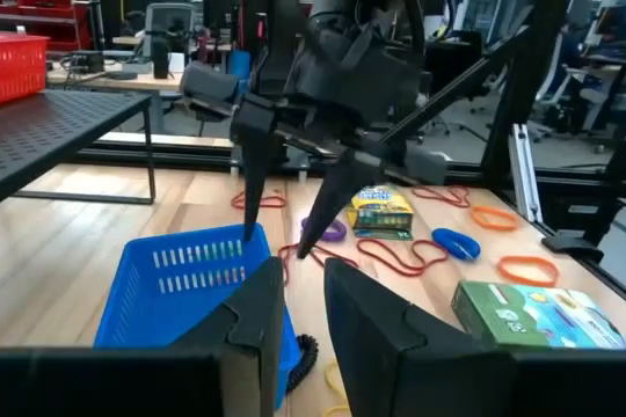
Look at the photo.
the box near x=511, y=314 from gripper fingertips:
26.6 cm
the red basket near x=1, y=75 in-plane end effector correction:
left by 26.3 cm; up by 5.7 cm
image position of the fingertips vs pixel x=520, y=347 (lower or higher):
higher
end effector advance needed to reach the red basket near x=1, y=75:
27.2 cm
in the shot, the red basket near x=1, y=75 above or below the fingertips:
above
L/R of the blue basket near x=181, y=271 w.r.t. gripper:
left
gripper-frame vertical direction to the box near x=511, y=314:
down
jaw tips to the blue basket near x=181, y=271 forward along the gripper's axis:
19.5 cm
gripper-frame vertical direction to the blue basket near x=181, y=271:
down
